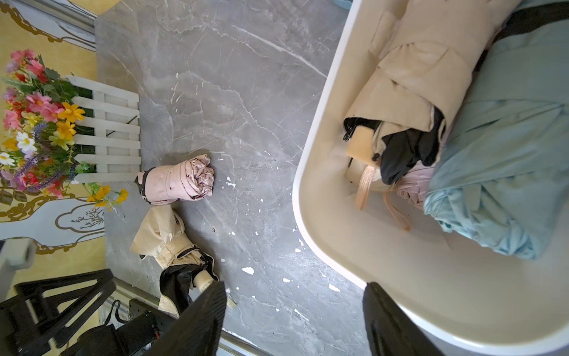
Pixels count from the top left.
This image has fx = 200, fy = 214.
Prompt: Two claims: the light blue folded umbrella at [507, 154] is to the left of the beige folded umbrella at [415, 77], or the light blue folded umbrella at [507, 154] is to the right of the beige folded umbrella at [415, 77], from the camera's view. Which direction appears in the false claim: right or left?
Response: Left

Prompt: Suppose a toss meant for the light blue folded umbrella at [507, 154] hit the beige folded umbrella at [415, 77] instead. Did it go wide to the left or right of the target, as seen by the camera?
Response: Left

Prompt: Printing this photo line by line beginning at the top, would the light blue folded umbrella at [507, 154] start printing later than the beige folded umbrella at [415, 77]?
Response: Yes

